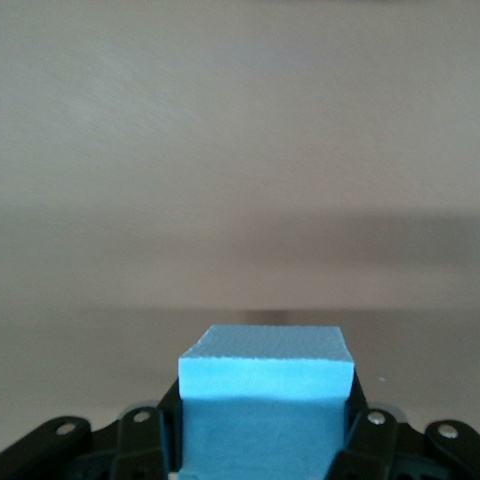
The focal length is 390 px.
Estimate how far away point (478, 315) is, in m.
0.23
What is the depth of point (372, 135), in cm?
20.7
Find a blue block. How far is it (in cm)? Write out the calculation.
Pixel: (263, 389)
Opposite edges: (183, 402), (344, 402)
Size in pixels = 344 − 183 = 161 px
Physical size ≈ 5.3 cm
Distance = focal length × physical size / size in pixels = 390 × 5.3 / 161 = 12.8 cm
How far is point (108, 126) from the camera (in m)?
0.20
